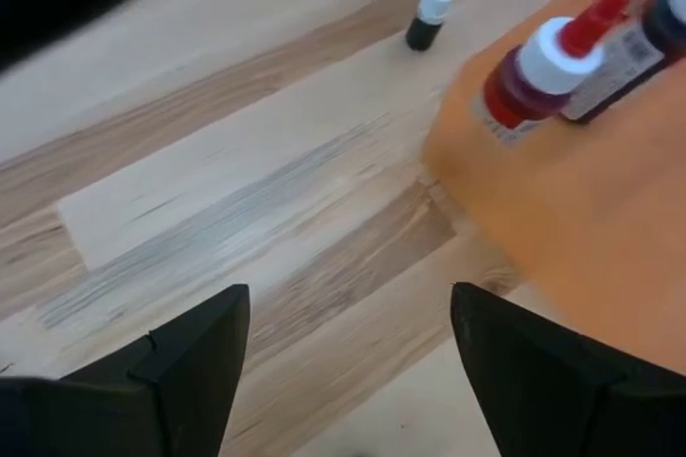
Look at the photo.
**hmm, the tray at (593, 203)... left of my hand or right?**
right

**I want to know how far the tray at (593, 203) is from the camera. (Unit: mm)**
259

